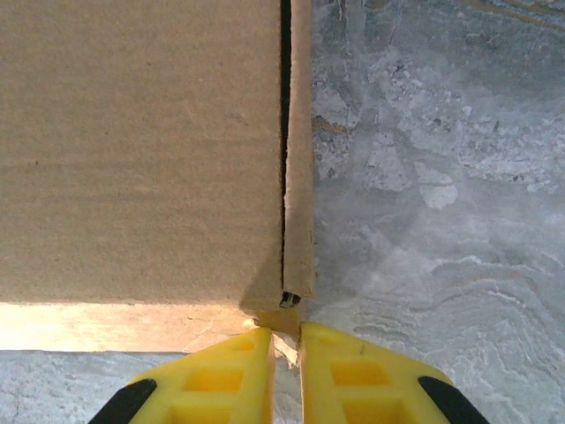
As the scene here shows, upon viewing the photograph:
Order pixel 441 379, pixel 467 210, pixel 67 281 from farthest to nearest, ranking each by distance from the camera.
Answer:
pixel 467 210 > pixel 67 281 > pixel 441 379

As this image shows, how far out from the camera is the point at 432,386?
6.0cm

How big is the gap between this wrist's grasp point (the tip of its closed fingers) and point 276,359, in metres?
0.03

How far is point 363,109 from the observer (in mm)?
117

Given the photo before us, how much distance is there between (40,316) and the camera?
0.301 feet

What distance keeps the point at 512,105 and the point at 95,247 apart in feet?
0.43

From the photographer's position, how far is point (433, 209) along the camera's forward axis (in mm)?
112

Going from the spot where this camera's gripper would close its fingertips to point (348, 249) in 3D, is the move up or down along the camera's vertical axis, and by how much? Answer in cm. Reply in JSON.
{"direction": "up", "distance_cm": 2.3}

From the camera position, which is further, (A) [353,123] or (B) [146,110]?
(A) [353,123]

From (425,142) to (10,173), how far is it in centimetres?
12.2

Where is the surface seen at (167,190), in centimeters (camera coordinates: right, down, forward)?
(-2.9, -0.5, 8.5)

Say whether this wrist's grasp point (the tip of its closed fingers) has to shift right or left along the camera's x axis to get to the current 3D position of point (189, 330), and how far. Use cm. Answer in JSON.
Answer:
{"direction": "left", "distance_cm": 2.8}

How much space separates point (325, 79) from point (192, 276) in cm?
8.1

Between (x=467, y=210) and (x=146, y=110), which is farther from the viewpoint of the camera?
(x=467, y=210)

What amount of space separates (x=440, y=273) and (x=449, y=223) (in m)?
0.02

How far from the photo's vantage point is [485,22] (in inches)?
4.52

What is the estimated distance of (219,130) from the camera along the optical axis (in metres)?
0.09

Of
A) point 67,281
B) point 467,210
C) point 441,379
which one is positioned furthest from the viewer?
point 467,210

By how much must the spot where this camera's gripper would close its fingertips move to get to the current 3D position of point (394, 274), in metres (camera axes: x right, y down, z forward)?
(0.035, -0.015, 0.019)

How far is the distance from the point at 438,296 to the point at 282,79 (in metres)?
0.08

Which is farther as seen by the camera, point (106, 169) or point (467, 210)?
point (467, 210)

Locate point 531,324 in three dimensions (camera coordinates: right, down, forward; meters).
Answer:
(0.077, 0.035, 0.106)

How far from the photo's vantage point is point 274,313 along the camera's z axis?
0.267 ft

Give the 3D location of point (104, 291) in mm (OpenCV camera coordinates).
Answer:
(-43, 19, 83)

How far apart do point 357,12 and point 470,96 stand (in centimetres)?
4.8

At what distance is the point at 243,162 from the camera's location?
0.276ft

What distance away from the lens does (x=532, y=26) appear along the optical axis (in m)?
0.11
